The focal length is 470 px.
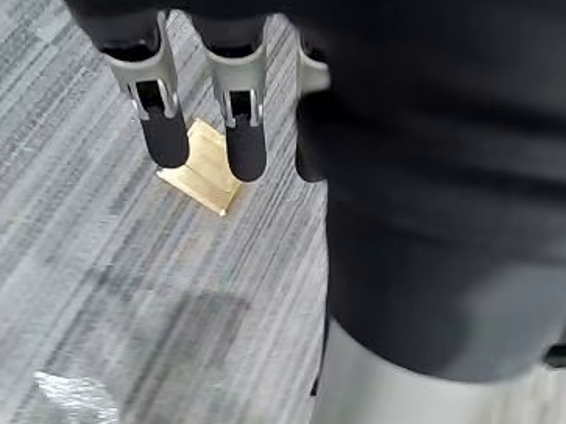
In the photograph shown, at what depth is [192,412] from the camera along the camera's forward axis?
0.595m

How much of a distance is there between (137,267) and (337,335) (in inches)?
24.30

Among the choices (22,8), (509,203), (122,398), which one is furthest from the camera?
(22,8)

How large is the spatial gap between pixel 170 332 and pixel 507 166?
2.054 feet

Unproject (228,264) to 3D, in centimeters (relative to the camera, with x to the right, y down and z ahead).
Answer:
(-7.9, 7.7, 68.7)

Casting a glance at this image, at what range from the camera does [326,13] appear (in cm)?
5.8

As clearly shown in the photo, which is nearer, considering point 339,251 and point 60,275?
point 339,251

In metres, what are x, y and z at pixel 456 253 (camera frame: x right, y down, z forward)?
(0.022, 0.005, 0.059)

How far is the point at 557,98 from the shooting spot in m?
0.047

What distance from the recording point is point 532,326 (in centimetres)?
6.3

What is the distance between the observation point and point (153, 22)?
0.132m

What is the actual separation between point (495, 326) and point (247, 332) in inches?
24.30

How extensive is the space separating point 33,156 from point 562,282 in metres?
0.735

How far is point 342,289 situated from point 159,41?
0.098m

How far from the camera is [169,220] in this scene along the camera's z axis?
695 millimetres

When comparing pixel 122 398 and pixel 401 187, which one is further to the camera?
pixel 122 398

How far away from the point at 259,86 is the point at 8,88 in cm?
68.4

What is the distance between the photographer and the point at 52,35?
773 millimetres

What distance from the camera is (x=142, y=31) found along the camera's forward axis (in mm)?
130

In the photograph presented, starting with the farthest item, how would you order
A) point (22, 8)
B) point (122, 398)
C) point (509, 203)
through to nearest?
1. point (22, 8)
2. point (122, 398)
3. point (509, 203)

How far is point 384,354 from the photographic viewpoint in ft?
0.232

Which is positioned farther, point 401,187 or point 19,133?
point 19,133

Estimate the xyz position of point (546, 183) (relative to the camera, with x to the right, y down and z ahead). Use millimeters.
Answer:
(29, -3, 52)
